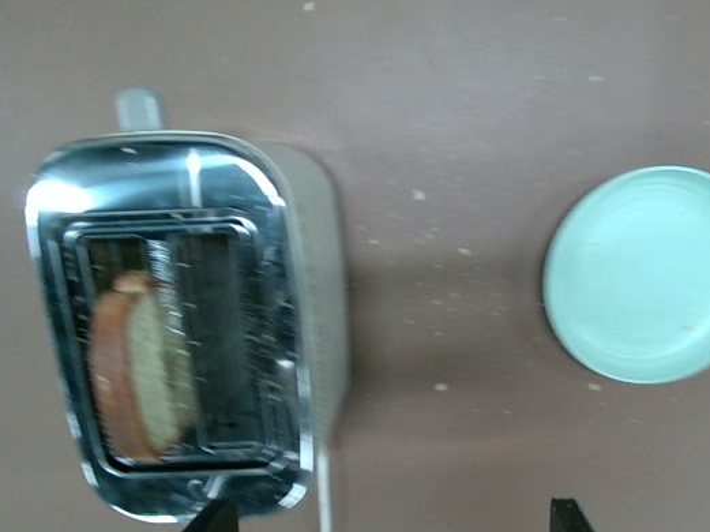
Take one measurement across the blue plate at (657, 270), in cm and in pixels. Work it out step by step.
Actual size ≈ 20.0 cm
Opposite edges: (657, 167), (657, 382)
Size in the image = 382 − 167 = 215 px
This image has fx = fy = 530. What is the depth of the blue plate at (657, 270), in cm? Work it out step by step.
Depth = focal length × actual size / size in the image = 530 × 20.0 / 215 = 49.3 cm
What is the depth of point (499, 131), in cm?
46.2
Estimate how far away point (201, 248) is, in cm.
31.1
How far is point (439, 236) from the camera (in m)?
0.483
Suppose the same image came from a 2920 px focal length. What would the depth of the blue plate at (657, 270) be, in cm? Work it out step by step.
Depth = focal length × actual size / size in the image = 2920 × 20.0 / 215 = 271.6 cm
